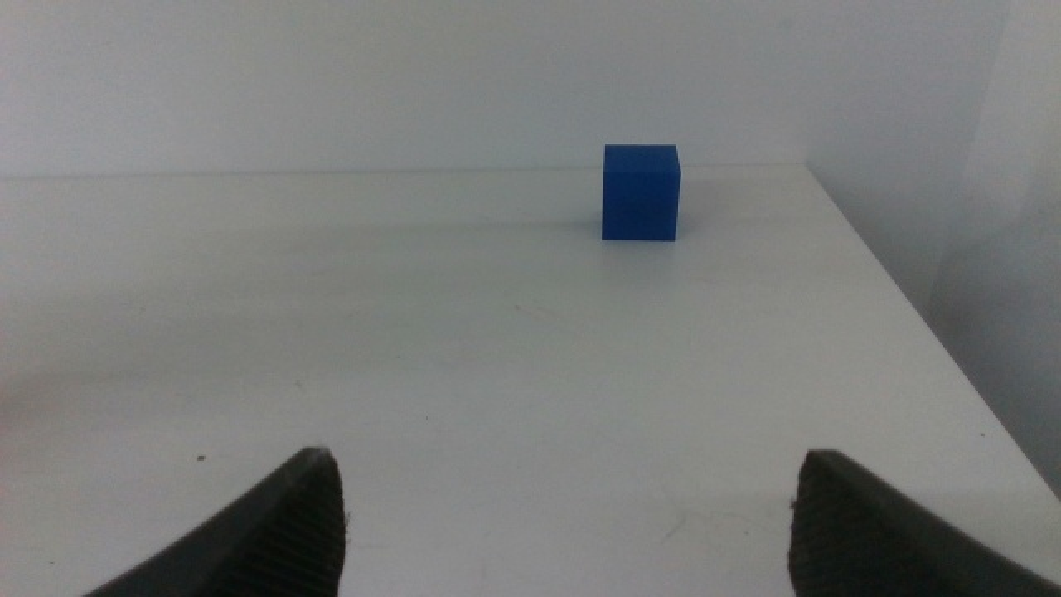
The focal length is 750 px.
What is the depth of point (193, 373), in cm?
40.0
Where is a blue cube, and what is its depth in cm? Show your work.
Position in the image: (640, 193)
Edge pixels: (641, 145), (641, 239)
Apparent size = 239 − 145 = 94 px
Real size ≈ 6.8 cm
Distance from the camera = focal length × real size / apparent size = 750 × 6.8 / 94 = 54.3 cm
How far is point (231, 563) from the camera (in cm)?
8.2
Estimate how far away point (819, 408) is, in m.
0.358
